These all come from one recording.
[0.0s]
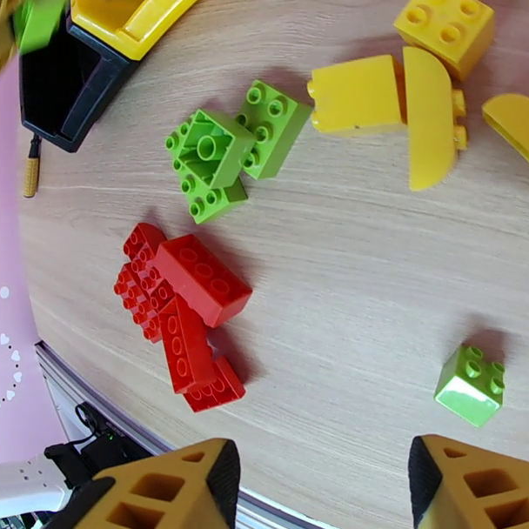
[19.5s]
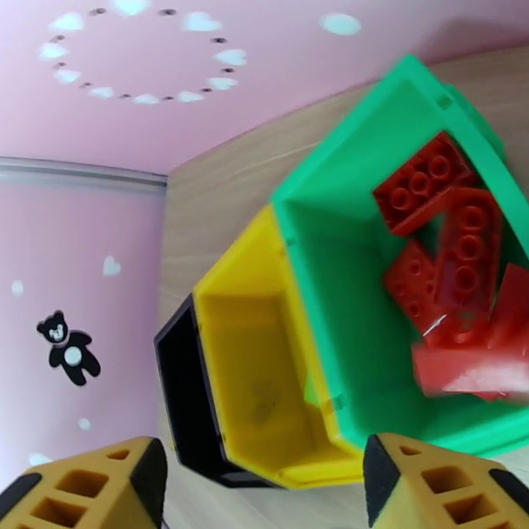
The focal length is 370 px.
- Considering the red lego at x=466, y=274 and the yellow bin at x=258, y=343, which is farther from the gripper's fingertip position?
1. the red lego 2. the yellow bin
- 2. the yellow bin
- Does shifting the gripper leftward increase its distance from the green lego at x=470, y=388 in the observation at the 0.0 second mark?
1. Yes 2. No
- 1. Yes
